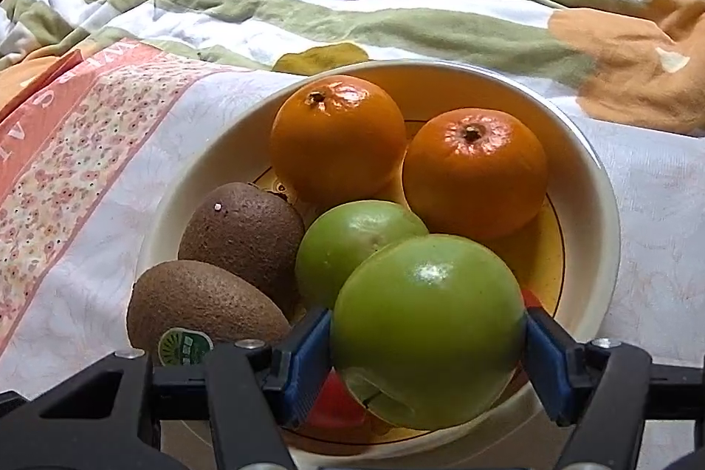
Operator: Seen from the camera, does the bowl at pixel [568, 255] have to move closer or farther to get over to the large green apple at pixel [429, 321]?
Robot: Closer.
Operator: For the bowl at pixel [568, 255], the stationary target, which direction must the large green apple be moved horizontally in the image?
Robot: Right.
Operator: I'm curious, is the large green apple narrower than 9cm? Write 1 for yes and 0 for no.
Robot: 1
